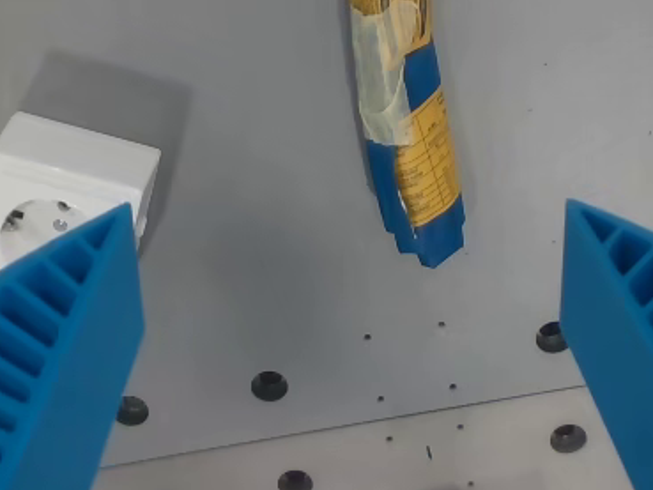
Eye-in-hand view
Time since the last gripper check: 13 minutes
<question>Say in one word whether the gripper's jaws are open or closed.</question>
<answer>Open</answer>
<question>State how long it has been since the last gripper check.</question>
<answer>It has been 13 minutes since the last gripper check.</answer>
<question>From the spot at (404, 78), how far is the grey worktop at (625, 16), in cm? Digits only.</question>
<answer>9.9</answer>
<question>What's the depth of the grey worktop at (625, 16) in this frame, in cm? Digits only.</question>
<answer>44.3</answer>
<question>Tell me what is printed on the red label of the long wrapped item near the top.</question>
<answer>The label on that item is yellow, not red, and its print is too small to read.</answer>
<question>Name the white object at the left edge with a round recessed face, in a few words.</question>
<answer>A white power socket</answer>
<question>Estimate depth: pixel (374, 336). Measure in cm. Digits only.</question>
<answer>51.4</answer>
<question>which one closer to camera, the white socket block at (59, 199) or pixel (422, 344)?</question>
<answer>white socket block at (59, 199)</answer>
